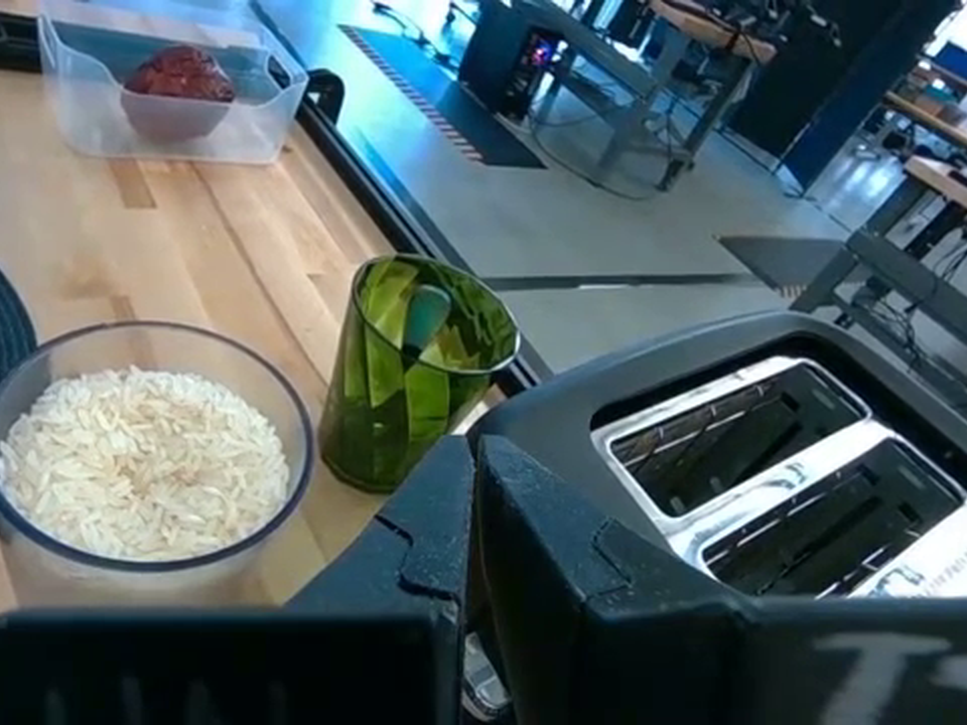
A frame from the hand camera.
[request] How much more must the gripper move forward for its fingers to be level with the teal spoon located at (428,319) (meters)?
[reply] 0.183m ahead.
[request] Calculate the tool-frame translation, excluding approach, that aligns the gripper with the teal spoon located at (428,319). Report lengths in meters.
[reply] Move 0.010m left and 0.029m down.
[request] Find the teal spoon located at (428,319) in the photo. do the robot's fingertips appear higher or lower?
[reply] In the photo, the robot's fingertips appear lower than the teal spoon located at (428,319).
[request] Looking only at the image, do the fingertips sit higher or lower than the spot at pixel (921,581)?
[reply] The fingertips are higher in the image.
